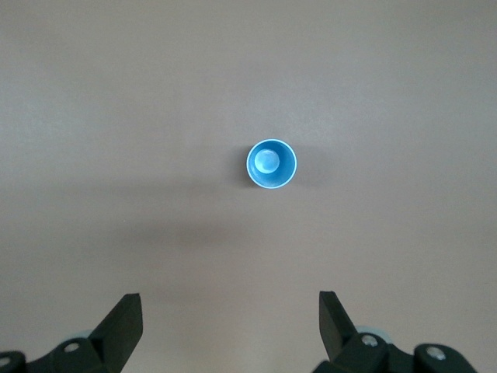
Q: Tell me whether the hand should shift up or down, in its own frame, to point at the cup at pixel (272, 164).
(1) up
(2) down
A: (1) up
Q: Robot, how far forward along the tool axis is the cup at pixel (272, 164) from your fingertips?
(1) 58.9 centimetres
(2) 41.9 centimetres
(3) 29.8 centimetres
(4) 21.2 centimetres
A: (2) 41.9 centimetres
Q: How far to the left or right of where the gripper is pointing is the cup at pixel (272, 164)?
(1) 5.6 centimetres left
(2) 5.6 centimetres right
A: (2) 5.6 centimetres right
